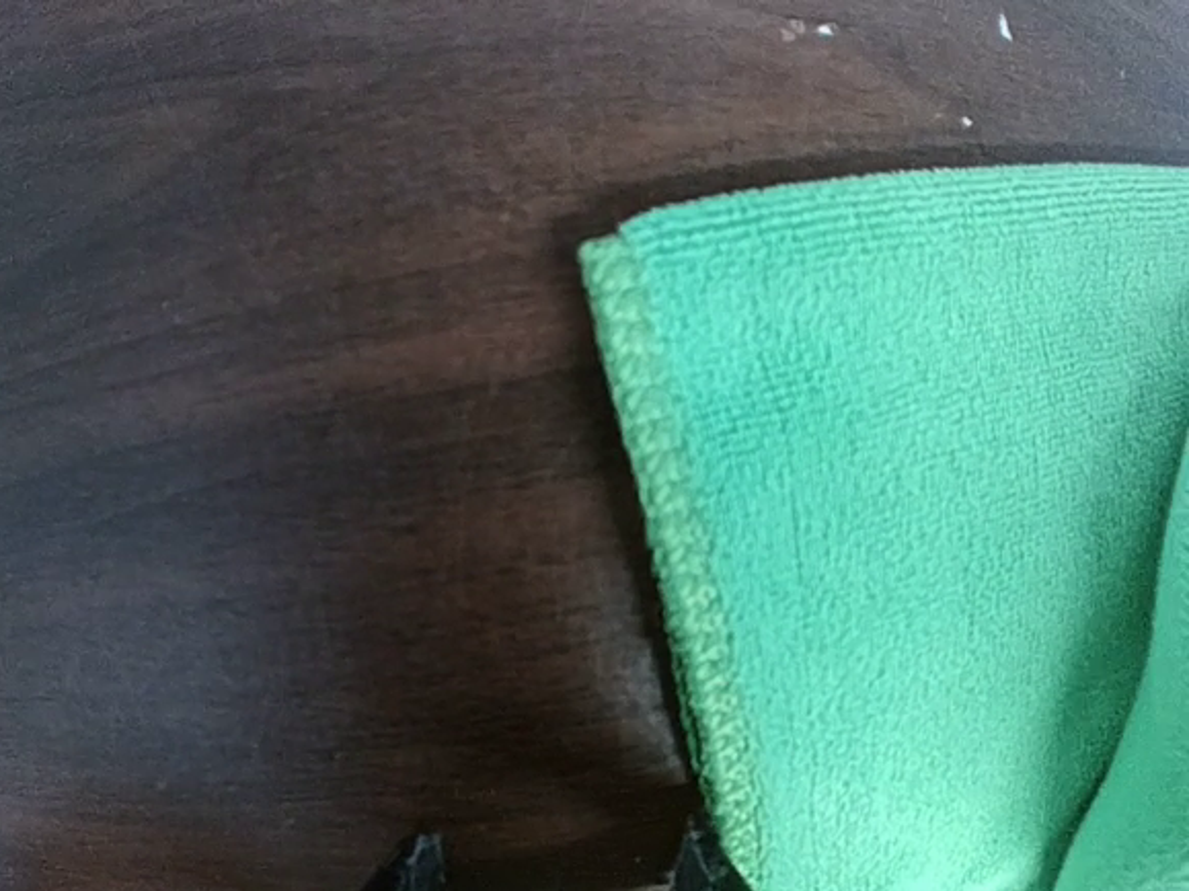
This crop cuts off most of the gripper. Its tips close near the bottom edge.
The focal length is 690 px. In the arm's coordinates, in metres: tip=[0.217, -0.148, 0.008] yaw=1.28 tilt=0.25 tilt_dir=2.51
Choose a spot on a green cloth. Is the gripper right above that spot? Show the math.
Green cloth: pixel (898, 389)
Going straight down, the gripper lands at: (555, 861)
Offset right in the image ≈ 0.040 m
Offset up in the image ≈ 0.071 m
Image right, in the arm's axes = (cos(yaw), sin(yaw)) = (cos(1.28), sin(1.28)) = (0.287, 0.958)
Image up, in the arm's axes = (-sin(yaw), cos(yaw)) = (-0.958, 0.287)
Move = offset right · image right + offset up · image up = 0.040 · (0.287, 0.958) + 0.071 · (-0.958, 0.287) = (-0.057, 0.059) m
New position = tip + move = (0.217, -0.148) + (-0.057, 0.059) = (0.160, -0.089) m
Length of the move = √((-0.057)² + 0.059²) = 0.082 m
Lined up (within 0.02 m)? 0.082 ≥ 0.02, so no
